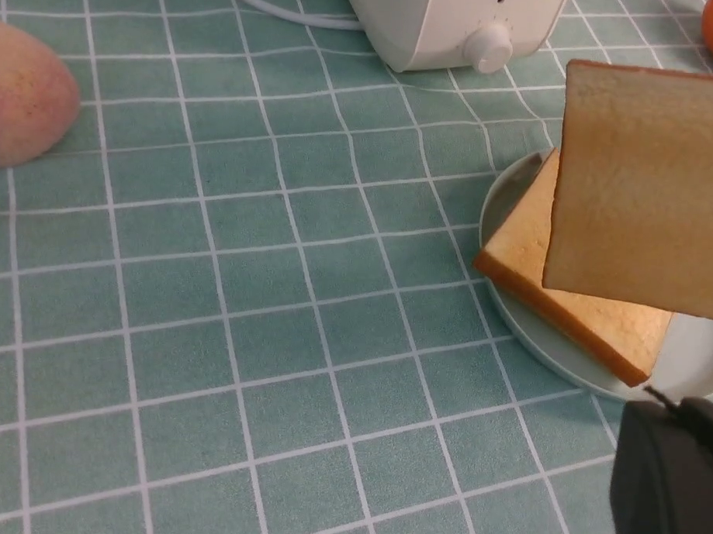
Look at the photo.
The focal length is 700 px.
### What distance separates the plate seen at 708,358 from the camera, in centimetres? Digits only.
43.4

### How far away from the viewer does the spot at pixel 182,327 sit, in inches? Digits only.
14.2

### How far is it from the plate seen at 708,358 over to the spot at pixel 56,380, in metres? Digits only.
0.375

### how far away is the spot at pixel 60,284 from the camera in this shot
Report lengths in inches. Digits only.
14.0

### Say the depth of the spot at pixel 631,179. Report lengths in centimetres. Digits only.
31.0

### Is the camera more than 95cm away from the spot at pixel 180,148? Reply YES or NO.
NO

